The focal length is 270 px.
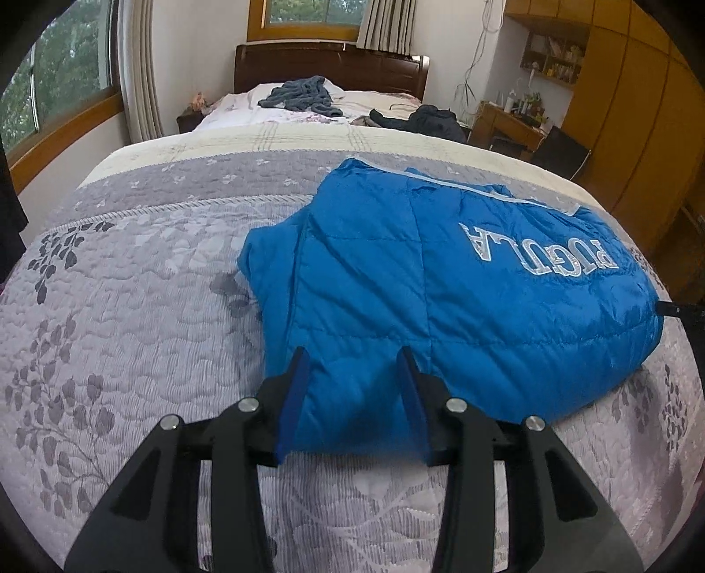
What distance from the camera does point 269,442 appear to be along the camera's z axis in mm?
65

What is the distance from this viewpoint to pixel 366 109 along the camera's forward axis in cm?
171.6

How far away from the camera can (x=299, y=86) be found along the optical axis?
64.24 inches

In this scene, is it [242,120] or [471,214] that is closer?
[471,214]

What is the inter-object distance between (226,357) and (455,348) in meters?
0.150

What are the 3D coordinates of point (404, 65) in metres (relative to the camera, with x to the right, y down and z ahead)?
(0.469, -2.102, 1.850)

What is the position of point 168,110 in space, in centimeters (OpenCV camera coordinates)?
(-152.8, -147.7, 144.7)

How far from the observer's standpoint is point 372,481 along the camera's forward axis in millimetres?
134

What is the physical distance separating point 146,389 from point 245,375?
80 millimetres

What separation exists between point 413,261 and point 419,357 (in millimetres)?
63

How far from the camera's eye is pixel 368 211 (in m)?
0.193

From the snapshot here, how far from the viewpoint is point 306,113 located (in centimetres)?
156.2

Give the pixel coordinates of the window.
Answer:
(308, 13)

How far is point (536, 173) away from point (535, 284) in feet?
2.004

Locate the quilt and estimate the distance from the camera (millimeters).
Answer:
(131, 308), 178 millimeters

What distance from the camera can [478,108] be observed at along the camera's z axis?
2.236 meters

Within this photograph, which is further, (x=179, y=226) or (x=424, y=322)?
(x=179, y=226)

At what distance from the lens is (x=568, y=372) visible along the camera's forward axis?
0.136 m
